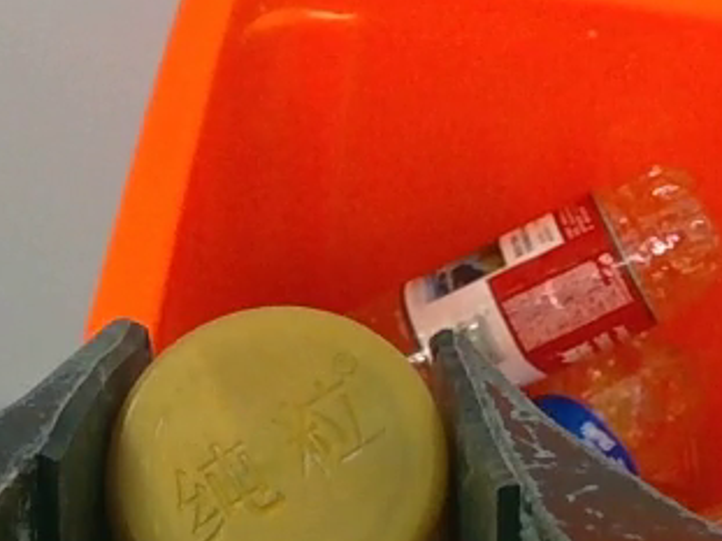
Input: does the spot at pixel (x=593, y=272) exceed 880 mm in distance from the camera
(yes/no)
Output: No.
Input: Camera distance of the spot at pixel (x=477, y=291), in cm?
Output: Roughly 40.6 cm.
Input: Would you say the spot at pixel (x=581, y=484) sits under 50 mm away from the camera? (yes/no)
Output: No.
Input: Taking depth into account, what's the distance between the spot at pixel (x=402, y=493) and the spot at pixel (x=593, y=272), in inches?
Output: Roughly 11.8 in.
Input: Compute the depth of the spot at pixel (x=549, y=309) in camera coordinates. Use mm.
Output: Roughly 400 mm.
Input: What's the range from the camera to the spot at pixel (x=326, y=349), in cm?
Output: Roughly 12.0 cm.
